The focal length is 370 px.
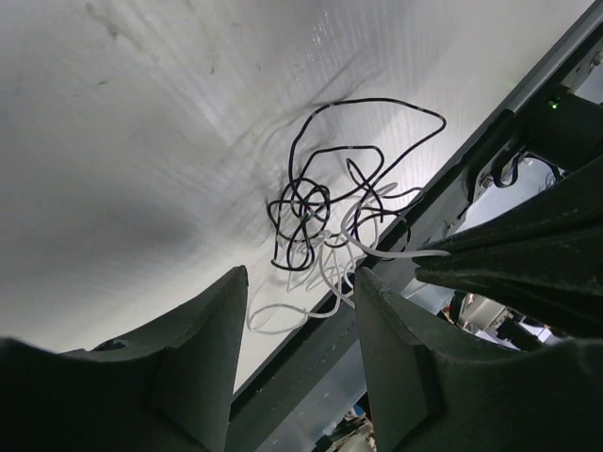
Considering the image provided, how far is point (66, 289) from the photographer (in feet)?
0.40

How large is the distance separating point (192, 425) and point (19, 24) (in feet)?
0.30

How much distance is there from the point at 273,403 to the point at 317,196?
25.5 centimetres

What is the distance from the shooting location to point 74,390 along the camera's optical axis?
1.75 inches

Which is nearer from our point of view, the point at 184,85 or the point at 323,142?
the point at 184,85

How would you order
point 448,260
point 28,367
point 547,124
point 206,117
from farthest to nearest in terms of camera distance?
point 547,124, point 448,260, point 206,117, point 28,367

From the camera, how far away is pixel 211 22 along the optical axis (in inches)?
4.00

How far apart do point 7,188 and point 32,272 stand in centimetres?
3.0

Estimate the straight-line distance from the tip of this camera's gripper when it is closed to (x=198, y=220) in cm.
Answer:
4.6

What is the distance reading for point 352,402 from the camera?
738mm

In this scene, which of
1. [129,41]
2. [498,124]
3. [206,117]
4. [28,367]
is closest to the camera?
[28,367]

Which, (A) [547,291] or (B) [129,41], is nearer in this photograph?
(B) [129,41]

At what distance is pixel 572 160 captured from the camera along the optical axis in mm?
337

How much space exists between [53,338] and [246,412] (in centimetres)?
22.9

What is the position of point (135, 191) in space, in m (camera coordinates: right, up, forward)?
(-0.054, 0.013, 0.118)

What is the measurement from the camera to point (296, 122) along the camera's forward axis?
149mm

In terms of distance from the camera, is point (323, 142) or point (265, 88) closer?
point (265, 88)

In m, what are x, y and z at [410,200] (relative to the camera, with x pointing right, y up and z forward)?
(0.083, 0.025, 0.287)

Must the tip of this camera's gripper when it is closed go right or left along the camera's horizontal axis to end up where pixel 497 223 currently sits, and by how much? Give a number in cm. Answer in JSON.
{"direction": "right", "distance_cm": 7.0}

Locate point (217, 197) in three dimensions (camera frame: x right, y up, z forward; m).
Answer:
(-0.034, 0.014, 0.145)

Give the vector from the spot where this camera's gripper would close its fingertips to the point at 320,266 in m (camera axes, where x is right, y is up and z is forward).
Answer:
(0.013, -0.006, 0.097)

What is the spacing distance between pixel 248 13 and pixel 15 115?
0.219 ft

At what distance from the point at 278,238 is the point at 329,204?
34 mm

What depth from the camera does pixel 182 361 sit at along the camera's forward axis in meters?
0.07

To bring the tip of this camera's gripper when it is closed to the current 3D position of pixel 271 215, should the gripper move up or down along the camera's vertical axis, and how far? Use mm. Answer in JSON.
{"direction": "up", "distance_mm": 25}

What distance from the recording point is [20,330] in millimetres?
120

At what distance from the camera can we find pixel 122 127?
0.10m
